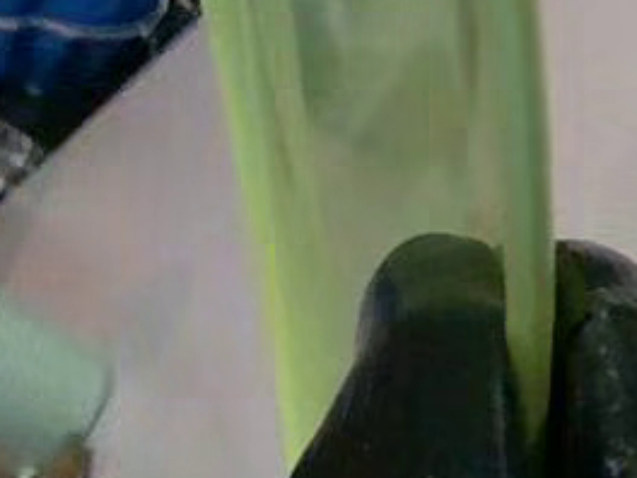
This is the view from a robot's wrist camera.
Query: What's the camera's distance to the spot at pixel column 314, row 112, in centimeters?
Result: Maybe 16.3 cm.
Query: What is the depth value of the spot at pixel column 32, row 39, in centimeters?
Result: Its depth is about 97.4 cm.
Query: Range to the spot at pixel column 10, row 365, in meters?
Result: About 0.500 m from the camera.
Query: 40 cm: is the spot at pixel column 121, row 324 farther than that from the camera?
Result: Yes.
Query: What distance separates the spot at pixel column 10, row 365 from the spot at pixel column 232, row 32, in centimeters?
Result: 36.2 cm
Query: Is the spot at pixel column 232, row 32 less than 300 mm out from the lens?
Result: Yes.
